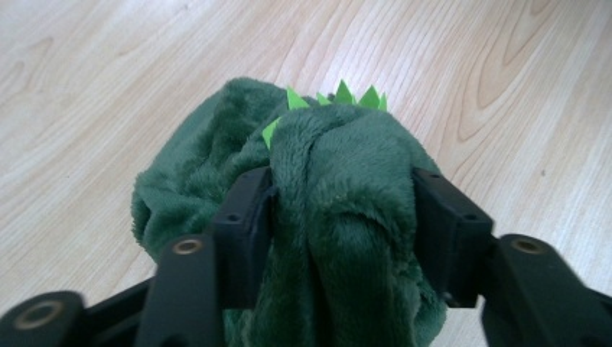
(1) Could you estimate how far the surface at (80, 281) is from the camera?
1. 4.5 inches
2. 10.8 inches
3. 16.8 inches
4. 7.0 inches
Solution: 4
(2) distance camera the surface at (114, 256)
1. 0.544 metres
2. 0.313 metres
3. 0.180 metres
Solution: 3
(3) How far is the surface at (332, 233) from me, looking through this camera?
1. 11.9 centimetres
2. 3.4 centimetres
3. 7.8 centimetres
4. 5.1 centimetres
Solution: 3
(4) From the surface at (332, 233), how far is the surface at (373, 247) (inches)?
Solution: 0.4 inches.
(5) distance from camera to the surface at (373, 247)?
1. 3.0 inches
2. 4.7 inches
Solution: 1
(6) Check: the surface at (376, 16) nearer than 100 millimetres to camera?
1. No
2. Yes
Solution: 1
